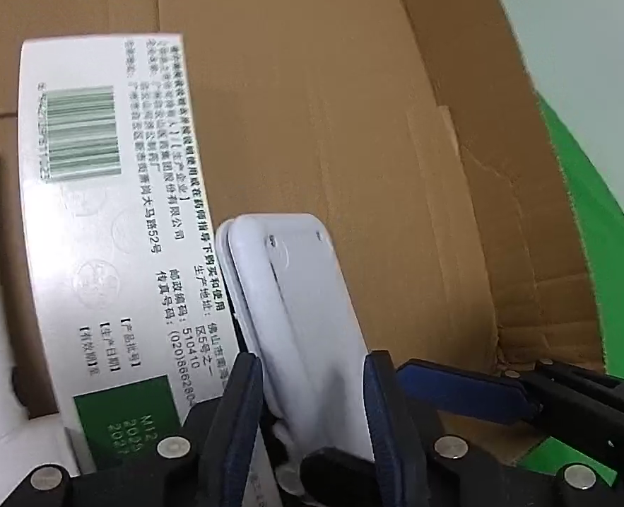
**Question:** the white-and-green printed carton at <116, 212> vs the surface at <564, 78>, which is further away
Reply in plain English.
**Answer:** I think the surface at <564, 78>.

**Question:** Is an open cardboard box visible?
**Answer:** yes

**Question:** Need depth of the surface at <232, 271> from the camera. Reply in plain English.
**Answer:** That's 5.5in.

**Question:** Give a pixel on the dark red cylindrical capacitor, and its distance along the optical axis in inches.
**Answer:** I can't answer that: there isn't a dark red cylindrical capacitor in the photo.

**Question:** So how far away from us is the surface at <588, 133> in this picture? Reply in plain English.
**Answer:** Roughly 20.5in from the viewpoint.

